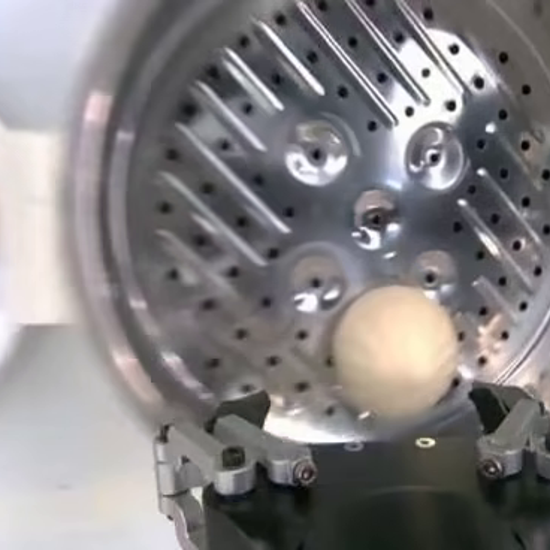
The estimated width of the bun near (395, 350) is 7.2 cm.
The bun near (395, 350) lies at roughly 27.0 cm from the camera.
